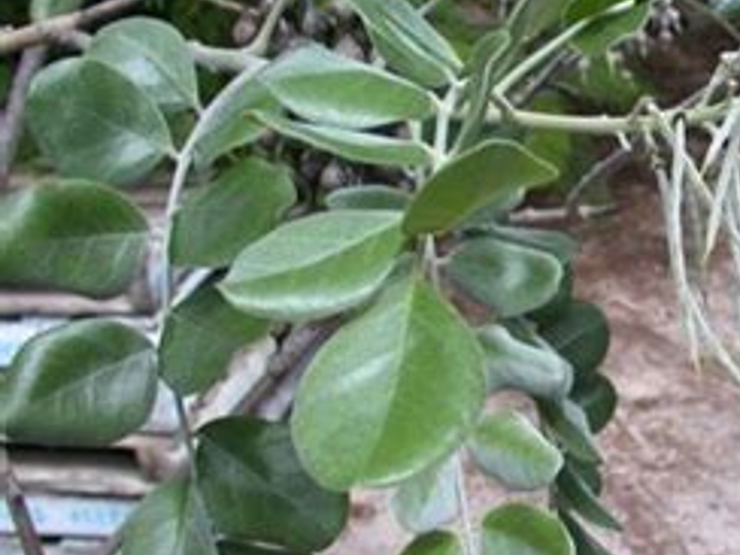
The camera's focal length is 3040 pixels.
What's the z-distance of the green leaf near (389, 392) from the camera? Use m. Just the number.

0.70

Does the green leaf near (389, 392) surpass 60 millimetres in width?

No.

